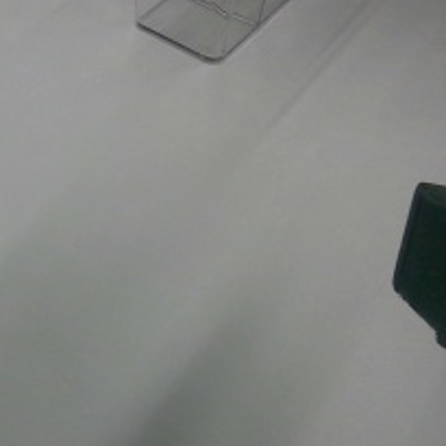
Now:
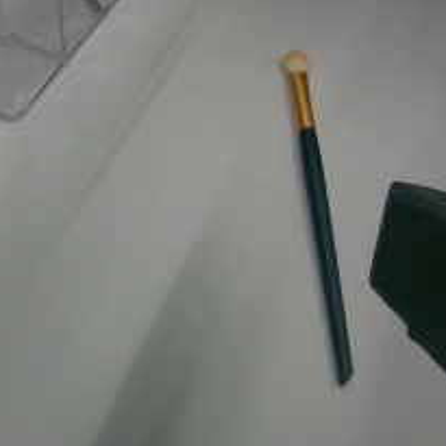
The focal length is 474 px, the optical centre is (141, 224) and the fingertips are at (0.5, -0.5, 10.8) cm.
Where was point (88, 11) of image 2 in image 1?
out of view
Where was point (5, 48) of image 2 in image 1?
[210, 12]
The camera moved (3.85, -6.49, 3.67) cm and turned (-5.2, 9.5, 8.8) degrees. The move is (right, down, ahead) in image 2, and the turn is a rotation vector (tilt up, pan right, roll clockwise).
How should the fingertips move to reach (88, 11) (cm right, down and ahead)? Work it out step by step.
In image 1: out of view, so can't triangulate
Estimated depth ≈ 22.5 cm
Right of the camera = (x - centre x) * depth / focal length = (88 - 141) * 22.5 / 474 = -2.5 cm
Down from the camera = (y - centre y) * depth / focal length = (11 - 224) * 22.5 / 474 = -10.1 cm
Offset = (right, down, depth) - fingertips = (-2.5, -10.1, 22.5) - (0.5, -0.5, 10.8) = (-3.0, -9.6, 11.7) cm
Between the fingers? no
